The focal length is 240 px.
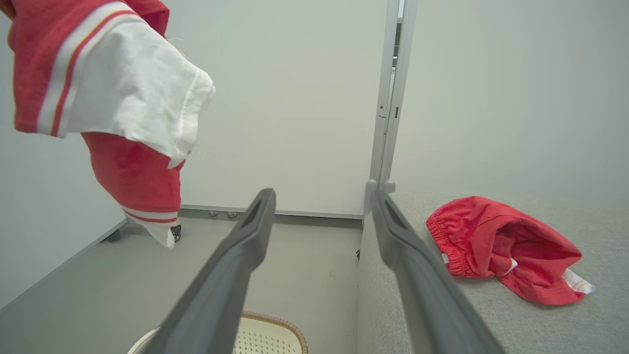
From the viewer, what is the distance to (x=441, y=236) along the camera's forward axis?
1.141 feet

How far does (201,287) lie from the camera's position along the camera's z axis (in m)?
0.06

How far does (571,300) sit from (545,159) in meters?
0.77

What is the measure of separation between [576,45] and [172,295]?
4.687ft

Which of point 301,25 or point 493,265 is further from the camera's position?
point 301,25

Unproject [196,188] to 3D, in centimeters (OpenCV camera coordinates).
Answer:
(-48.5, 5.0, 99.3)

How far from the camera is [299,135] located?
0.87 m

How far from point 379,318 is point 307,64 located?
722mm

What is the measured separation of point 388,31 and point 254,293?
883 millimetres

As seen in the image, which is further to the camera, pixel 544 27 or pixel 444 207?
pixel 544 27

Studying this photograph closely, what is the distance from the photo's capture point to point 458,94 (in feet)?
2.50

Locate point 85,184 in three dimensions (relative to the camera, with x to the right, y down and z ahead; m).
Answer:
(-0.731, 0.028, 0.747)

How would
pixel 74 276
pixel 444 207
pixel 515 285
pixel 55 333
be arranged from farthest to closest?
pixel 74 276 → pixel 55 333 → pixel 444 207 → pixel 515 285

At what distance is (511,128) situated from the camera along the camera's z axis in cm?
78.1

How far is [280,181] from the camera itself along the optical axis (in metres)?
0.94

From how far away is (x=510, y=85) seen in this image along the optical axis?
2.410 feet

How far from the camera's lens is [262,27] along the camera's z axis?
0.74 metres

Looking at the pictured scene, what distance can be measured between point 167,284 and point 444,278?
892 millimetres

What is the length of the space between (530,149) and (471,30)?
45.1cm

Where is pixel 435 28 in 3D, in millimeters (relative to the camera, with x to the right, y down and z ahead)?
(363, -441, 703)

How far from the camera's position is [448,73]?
0.74 metres

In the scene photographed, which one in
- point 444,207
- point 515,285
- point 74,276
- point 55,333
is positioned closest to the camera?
point 515,285

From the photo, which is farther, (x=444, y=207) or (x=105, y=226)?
(x=105, y=226)
